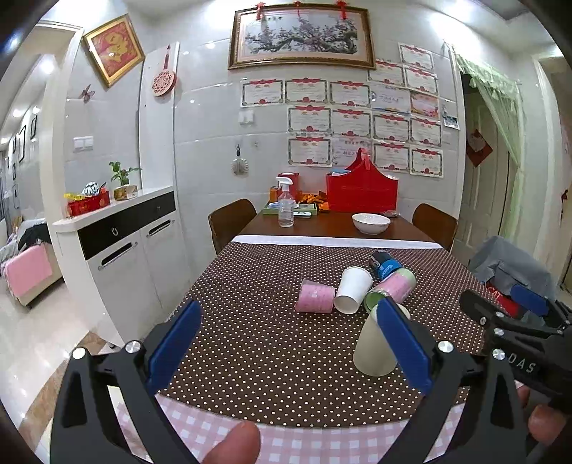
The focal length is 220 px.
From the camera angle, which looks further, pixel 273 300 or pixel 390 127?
pixel 390 127

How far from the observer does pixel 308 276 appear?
0.576 metres

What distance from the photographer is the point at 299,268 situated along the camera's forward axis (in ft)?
2.012

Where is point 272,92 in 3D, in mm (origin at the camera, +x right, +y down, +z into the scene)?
(-98, -943, 1188)

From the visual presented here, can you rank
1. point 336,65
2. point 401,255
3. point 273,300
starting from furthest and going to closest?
point 336,65
point 401,255
point 273,300

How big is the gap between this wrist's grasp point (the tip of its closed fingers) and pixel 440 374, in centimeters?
9.6

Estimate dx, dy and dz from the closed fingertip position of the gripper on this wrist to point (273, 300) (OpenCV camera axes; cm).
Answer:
(-3.1, 10.3, 35.0)

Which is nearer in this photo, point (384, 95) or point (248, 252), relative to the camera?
point (248, 252)

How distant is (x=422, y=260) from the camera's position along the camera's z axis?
637 mm

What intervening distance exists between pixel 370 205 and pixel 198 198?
1.164 meters

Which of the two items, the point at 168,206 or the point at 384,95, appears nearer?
the point at 384,95

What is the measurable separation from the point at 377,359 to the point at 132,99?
2.040 metres

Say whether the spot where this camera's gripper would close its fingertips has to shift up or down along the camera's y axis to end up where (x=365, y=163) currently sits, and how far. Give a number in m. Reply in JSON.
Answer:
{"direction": "up", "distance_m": 0.443}

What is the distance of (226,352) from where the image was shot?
0.332 meters

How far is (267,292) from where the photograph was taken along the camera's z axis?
50.9 cm

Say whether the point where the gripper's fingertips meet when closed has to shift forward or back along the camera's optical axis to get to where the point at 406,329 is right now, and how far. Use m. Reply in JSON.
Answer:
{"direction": "back", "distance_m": 0.051}

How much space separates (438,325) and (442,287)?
0.170 m

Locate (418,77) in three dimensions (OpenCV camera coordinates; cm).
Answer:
(90.7, -112.0, 100.2)

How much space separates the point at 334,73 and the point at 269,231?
1.113m

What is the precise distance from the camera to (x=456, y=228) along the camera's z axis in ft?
2.703

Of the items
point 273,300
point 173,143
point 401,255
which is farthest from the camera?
point 173,143

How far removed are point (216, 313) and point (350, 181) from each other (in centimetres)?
99.7

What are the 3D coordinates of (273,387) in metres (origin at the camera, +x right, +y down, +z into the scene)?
(-0.020, 0.219, 0.271)

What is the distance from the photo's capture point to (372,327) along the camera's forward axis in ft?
0.908

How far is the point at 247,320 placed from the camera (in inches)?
16.39

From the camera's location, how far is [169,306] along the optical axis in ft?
4.564

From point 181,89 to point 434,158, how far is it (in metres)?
1.883
